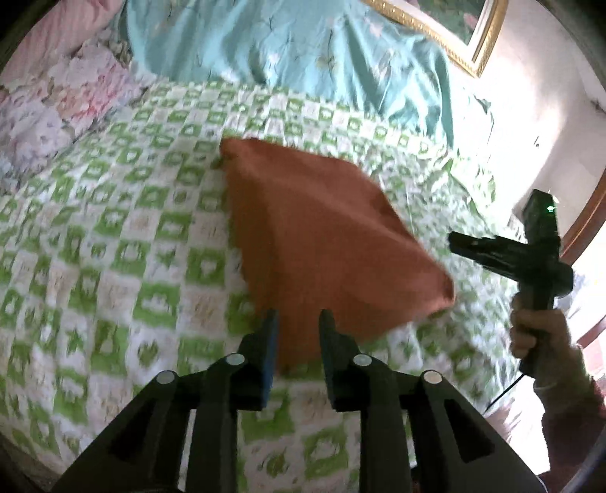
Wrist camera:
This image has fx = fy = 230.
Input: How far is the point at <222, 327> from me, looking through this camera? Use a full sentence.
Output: Looking through the camera, the point at <222, 327> is about 17.9 centimeters away.
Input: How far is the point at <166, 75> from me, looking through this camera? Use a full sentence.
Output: Looking through the camera, the point at <166, 75> is about 38.1 centimeters away.
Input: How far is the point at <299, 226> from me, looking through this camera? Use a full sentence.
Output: Looking through the camera, the point at <299, 226> is about 22.6 centimeters away.
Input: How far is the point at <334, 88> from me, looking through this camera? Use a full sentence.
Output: Looking through the camera, the point at <334, 88> is about 48.8 centimeters away.
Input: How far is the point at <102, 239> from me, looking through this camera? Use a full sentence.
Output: Looking through the camera, the point at <102, 239> is about 18.2 centimeters away.
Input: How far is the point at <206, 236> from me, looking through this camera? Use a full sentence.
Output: Looking through the camera, the point at <206, 236> is about 23.4 centimeters away.
